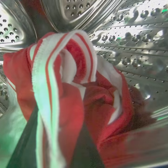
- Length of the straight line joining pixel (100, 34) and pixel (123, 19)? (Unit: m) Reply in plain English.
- A straight line from pixel (100, 34) to pixel (123, 19) would be 0.059 m long.
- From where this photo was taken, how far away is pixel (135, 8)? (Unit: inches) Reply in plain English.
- The z-distance from the camera to pixel (135, 8) is 10.2 in.
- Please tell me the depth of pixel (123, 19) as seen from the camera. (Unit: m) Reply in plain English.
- Measured from the camera, pixel (123, 19) is 0.274 m away.
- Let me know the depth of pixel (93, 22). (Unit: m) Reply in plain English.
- Pixel (93, 22) sits 0.314 m from the camera.
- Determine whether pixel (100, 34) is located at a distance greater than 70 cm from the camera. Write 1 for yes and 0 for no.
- 0
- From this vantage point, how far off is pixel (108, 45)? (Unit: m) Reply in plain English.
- Relative to the camera, pixel (108, 45) sits at a depth of 0.279 m.
